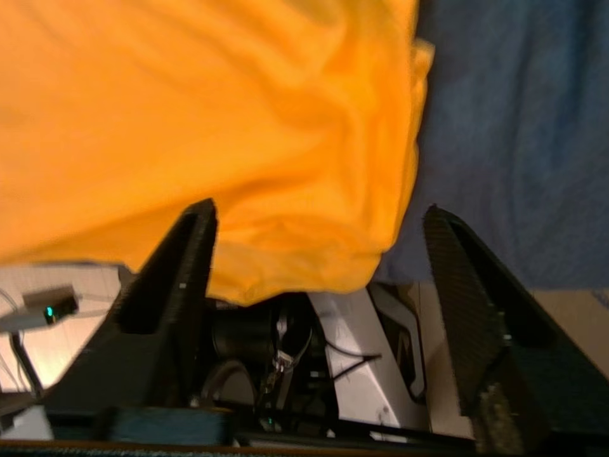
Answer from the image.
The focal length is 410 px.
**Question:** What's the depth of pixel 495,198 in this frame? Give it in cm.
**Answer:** 19.8 cm

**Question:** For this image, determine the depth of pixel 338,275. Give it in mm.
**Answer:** 238 mm

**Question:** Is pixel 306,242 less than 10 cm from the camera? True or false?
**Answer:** False

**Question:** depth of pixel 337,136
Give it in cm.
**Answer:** 20.1 cm

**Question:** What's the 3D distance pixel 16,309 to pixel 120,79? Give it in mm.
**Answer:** 1186 mm

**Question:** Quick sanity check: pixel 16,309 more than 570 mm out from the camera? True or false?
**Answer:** True

